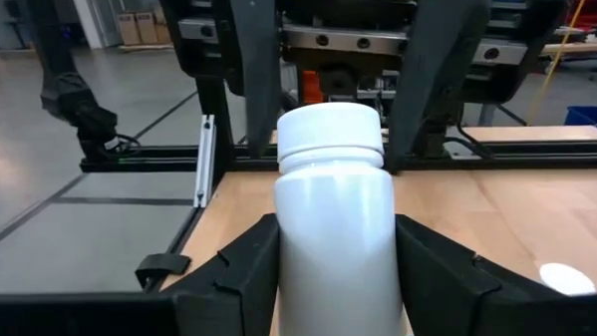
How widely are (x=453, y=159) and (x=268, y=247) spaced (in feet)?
1.734

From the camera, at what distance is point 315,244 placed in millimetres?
91

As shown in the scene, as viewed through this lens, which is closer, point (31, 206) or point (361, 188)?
point (361, 188)

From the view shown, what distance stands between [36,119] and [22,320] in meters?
4.446

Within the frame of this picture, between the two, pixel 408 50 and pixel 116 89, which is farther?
pixel 116 89

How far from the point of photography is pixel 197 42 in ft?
0.608

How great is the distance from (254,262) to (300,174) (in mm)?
33

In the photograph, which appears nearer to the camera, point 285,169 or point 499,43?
point 285,169

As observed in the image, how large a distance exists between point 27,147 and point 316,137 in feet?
11.833

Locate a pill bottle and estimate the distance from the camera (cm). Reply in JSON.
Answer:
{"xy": [333, 220], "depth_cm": 9.0}

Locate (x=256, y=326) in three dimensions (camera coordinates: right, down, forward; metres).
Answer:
(-0.009, 0.036, 0.073)

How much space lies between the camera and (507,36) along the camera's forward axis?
15.5 centimetres

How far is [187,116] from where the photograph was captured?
3.109m

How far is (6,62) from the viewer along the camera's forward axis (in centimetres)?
503.5

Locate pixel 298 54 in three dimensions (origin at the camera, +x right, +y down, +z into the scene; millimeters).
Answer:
(0, -61, 175)

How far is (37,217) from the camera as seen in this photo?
1.886 m

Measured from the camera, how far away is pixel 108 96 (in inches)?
148.33

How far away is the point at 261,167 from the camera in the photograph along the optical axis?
1.866ft
